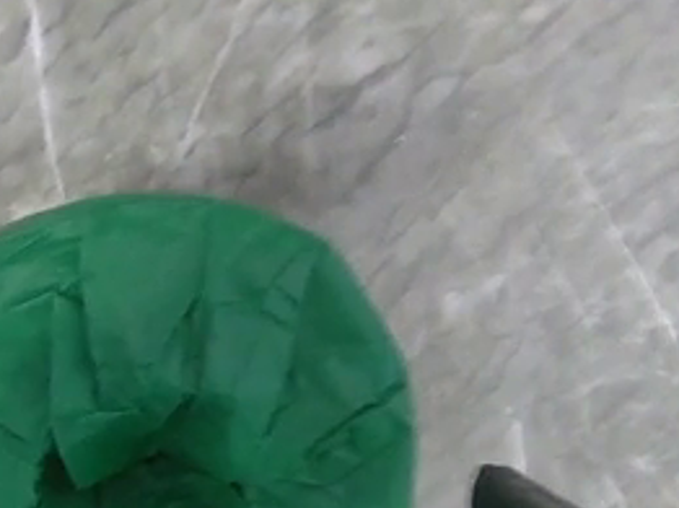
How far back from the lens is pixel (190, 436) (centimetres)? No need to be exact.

Close to 18 centimetres.

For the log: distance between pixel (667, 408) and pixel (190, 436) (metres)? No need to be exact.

That's roughly 0.21 metres.

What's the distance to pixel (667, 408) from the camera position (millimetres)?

Pixel (667, 408) sits about 343 millimetres away.

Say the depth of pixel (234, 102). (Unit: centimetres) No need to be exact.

29 centimetres, roughly.

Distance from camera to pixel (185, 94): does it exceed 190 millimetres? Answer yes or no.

yes

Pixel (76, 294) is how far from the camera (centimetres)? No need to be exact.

17 centimetres, roughly.

